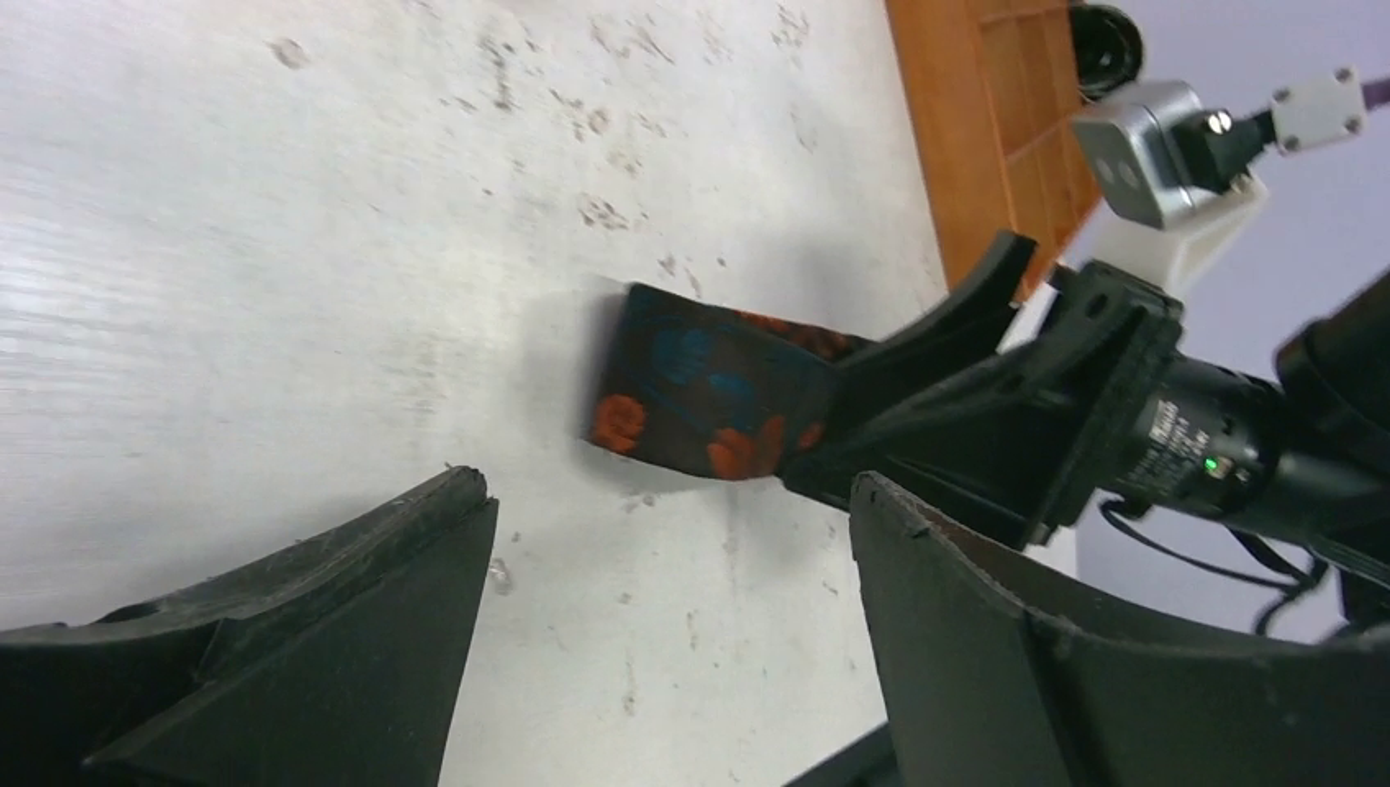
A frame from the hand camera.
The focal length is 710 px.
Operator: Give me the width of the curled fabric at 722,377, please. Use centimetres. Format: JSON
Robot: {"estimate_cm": 5.3}
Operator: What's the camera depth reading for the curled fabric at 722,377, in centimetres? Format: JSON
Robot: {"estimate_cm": 22.1}
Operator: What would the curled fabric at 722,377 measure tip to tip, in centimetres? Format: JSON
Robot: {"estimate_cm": 7.9}
